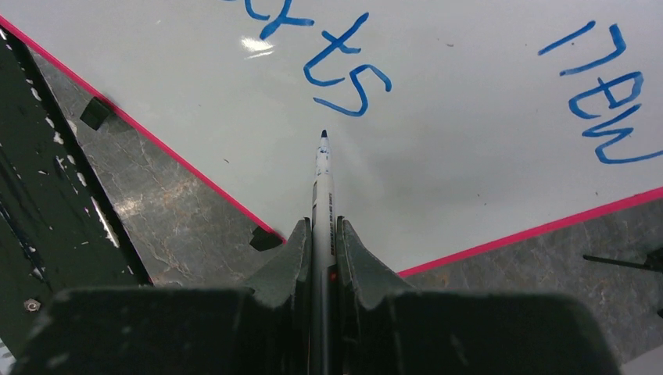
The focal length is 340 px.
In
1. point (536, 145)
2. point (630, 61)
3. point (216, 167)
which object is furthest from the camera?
point (216, 167)

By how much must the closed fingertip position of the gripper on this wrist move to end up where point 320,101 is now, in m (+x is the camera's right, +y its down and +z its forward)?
(-0.003, -0.065, 0.038)

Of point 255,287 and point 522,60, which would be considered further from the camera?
point 522,60

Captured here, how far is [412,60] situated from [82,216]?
27.5cm

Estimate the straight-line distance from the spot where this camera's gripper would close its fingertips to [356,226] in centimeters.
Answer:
10.0

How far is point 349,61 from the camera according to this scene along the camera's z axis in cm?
16.8

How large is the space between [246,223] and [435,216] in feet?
0.538

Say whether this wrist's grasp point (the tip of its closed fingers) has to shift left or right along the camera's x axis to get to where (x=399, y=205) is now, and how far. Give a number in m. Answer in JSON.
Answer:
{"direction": "right", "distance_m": 0.047}

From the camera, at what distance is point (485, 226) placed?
216mm

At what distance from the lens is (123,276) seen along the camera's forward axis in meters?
0.287

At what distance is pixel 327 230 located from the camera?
0.133m

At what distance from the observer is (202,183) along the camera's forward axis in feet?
0.933

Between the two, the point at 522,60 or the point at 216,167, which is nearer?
the point at 522,60

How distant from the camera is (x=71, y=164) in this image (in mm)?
258

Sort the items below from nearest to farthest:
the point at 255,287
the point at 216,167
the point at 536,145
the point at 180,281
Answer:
the point at 255,287
the point at 536,145
the point at 216,167
the point at 180,281

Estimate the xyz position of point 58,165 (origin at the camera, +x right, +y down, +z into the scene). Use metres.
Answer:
(-0.208, -0.018, 0.257)

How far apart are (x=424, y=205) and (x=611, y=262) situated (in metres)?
0.335

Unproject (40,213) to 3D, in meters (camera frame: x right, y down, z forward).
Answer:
(-0.226, 0.020, 0.262)

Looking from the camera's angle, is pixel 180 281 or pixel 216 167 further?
pixel 180 281

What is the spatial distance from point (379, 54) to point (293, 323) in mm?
136

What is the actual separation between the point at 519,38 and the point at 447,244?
139mm

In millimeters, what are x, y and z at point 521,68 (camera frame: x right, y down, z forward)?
(85, -54, 150)

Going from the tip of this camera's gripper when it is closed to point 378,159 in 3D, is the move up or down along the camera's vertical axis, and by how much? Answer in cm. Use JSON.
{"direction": "up", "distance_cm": 3.4}

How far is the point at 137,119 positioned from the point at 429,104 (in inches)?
7.73

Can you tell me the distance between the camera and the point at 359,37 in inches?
6.26

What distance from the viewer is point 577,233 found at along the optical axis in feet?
1.298

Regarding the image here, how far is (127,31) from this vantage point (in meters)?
0.190
